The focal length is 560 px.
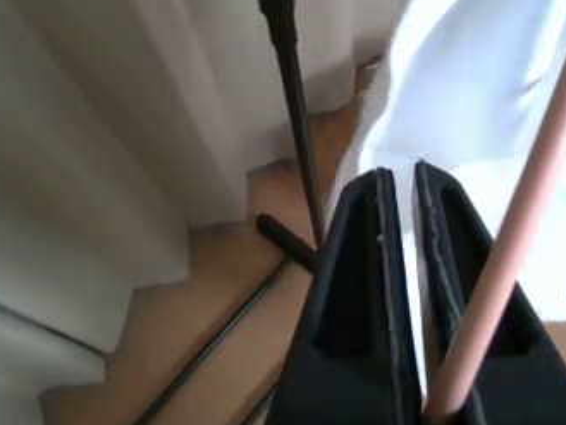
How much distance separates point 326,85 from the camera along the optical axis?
1.295 meters

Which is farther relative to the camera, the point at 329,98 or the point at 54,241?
the point at 329,98

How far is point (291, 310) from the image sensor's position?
4.047 ft

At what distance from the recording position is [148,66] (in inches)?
33.51

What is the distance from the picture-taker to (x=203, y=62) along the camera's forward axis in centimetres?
101.4

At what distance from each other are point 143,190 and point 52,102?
11.94 inches

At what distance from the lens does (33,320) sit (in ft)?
3.177

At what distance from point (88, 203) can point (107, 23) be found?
29.7 cm

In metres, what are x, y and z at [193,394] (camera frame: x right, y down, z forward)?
(-0.181, 0.377, 1.191)

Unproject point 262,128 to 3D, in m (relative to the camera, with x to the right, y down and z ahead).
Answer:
(-0.041, -0.184, 1.242)

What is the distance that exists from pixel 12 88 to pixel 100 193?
0.798 feet

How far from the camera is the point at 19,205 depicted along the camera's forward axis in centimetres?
88.9

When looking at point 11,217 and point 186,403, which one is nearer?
point 11,217

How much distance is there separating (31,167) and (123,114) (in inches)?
6.66

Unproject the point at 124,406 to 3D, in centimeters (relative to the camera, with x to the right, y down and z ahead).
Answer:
(-31.9, 39.9, 119.8)

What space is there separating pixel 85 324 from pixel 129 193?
0.276 m

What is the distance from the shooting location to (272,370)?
118.2 centimetres

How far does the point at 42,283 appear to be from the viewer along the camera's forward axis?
0.957 m

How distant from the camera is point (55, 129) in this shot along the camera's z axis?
79.8 centimetres

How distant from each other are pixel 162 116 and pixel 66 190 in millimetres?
190
